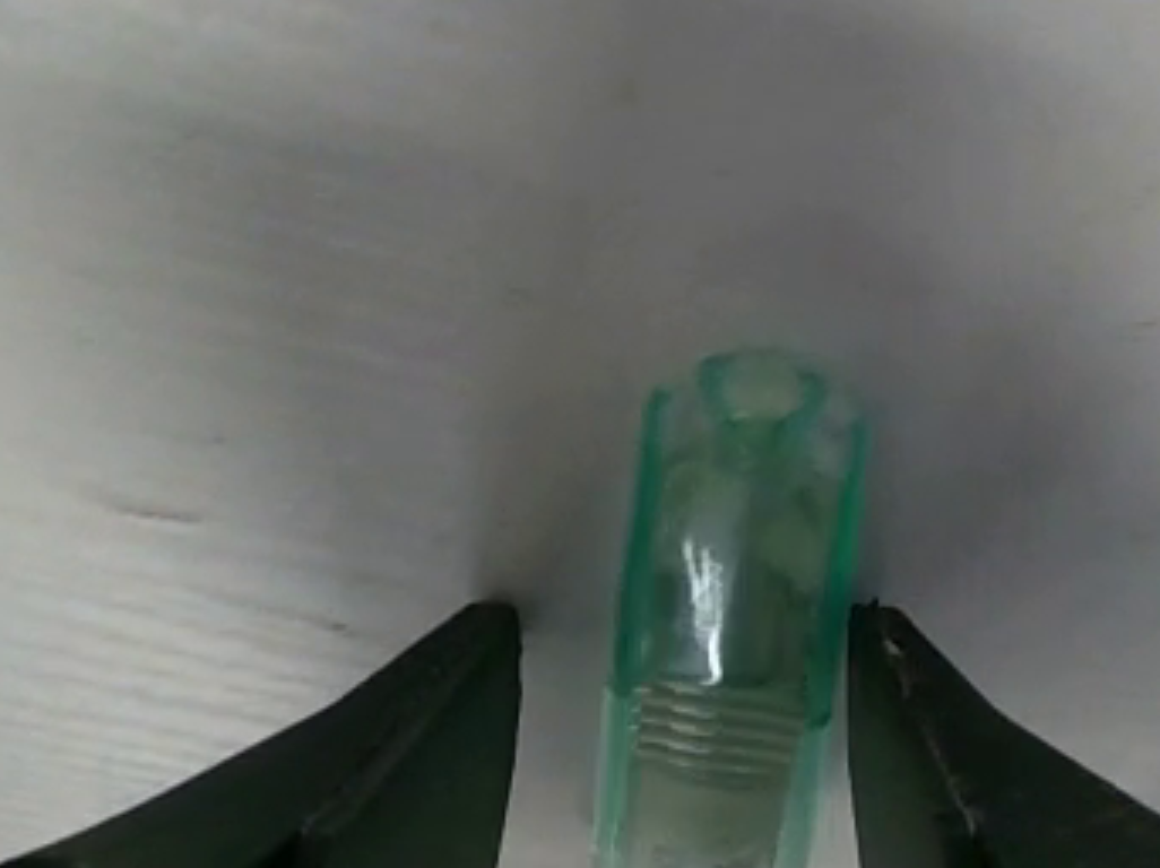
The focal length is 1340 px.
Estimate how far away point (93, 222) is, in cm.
11.2
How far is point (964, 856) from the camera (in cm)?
8.0
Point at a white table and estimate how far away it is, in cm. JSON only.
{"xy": [174, 59], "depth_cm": 10.3}
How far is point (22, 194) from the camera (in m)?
0.110
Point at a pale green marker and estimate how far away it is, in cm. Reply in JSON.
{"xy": [747, 530], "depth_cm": 13.1}
